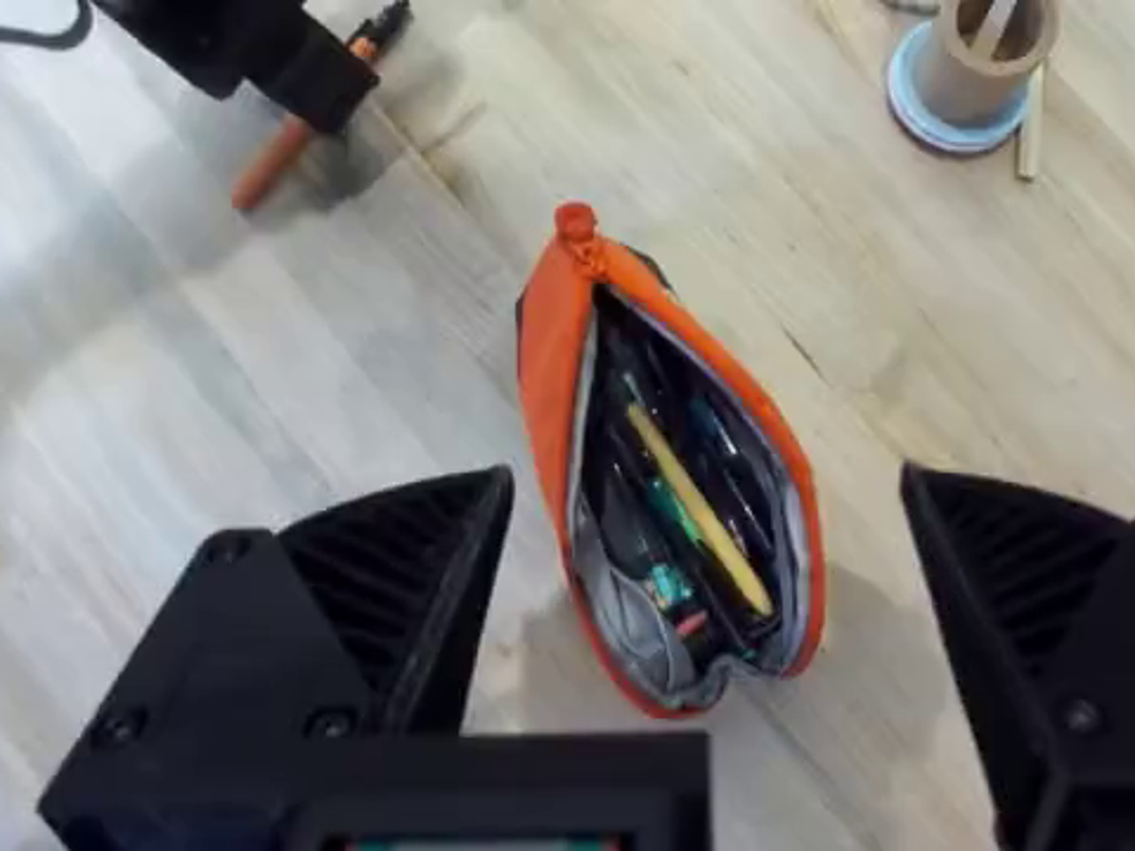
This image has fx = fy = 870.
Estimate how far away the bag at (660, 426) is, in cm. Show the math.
True size ≈ 20.0 cm
Edge pixels: (605, 238), (732, 673)
Size in the image = √((732 - 605)² + (673 - 238)²) = 453 px
Depth = focal length · true size / size in the image = 870 · 20.0 / 453 = 38.4 cm
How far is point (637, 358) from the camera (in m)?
0.400
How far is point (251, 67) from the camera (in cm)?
34.8
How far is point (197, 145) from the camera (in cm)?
45.3
